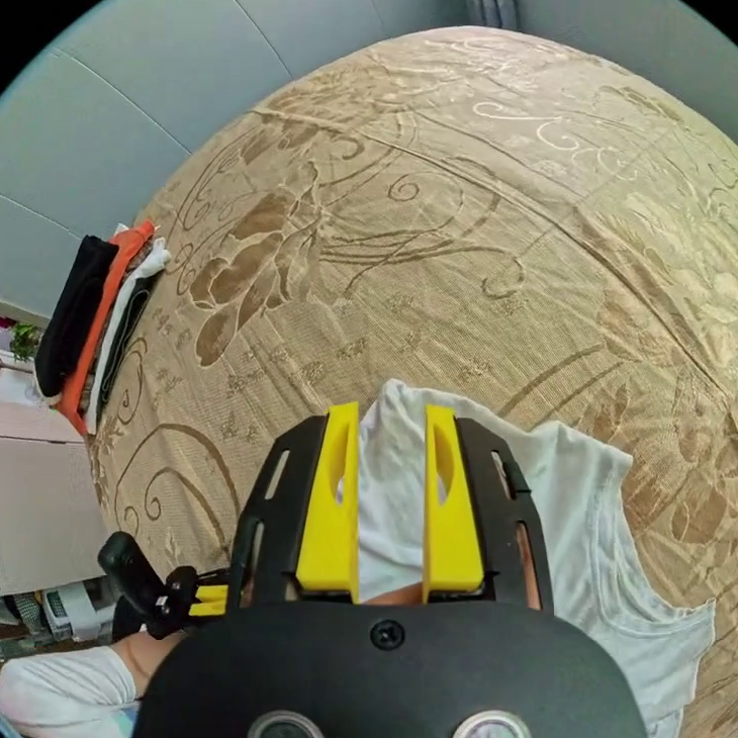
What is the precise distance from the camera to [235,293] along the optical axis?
35.5 centimetres

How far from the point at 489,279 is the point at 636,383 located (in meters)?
0.168

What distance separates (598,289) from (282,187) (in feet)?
1.438

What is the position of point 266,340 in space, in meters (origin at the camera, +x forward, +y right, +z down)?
(0.314, -0.117, -0.035)

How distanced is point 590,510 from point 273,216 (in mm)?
502

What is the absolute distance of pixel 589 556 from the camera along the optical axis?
14.8 centimetres

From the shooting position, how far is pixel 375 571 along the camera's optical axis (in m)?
0.201

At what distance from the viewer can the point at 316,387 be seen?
0.903 feet

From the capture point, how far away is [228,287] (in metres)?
0.363

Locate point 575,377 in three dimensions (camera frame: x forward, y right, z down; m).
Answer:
(0.203, 0.176, 0.001)

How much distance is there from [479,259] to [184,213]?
59.8 cm

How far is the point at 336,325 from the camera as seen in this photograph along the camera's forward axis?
288 mm

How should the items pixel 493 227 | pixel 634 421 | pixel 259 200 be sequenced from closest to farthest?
pixel 634 421 < pixel 493 227 < pixel 259 200

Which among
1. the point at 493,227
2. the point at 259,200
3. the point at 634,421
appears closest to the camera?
the point at 634,421

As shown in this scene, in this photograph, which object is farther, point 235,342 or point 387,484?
point 235,342

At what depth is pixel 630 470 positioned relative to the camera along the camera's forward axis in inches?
6.51

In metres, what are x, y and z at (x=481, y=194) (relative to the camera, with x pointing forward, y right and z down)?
(0.277, 0.120, -0.203)

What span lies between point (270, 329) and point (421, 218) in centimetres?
20.6

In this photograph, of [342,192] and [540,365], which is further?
[342,192]

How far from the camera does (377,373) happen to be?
0.259m

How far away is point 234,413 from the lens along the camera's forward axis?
30.4 centimetres

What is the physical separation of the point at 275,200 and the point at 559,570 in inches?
22.01
